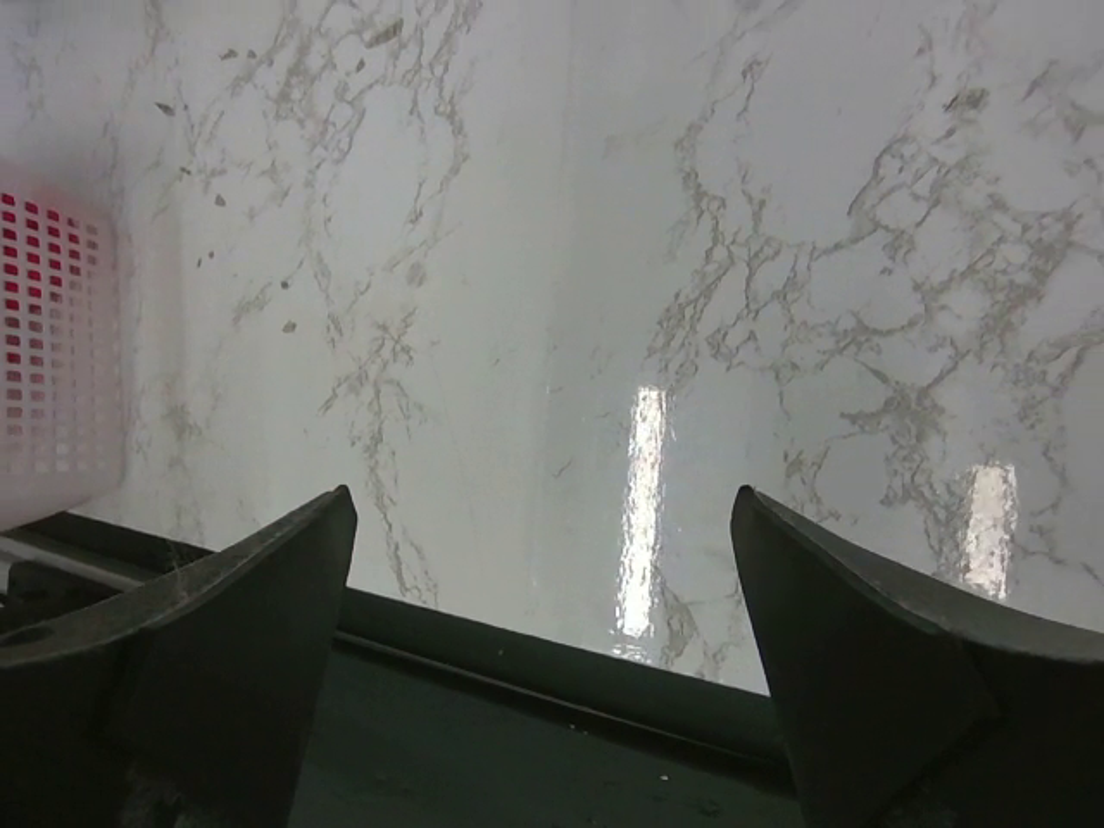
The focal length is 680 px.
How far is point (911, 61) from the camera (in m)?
0.24
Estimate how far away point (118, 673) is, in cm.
6.9
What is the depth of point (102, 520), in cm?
46.5
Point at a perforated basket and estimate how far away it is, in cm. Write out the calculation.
Location: (59, 323)
Edge pixels: (61, 192), (61, 509)
Size in the image = 509 - 192 = 317 px
Real size ≈ 20.1 cm
Distance = focal length * real size / size in the image = 680 * 20.1 / 317 = 43.1 cm
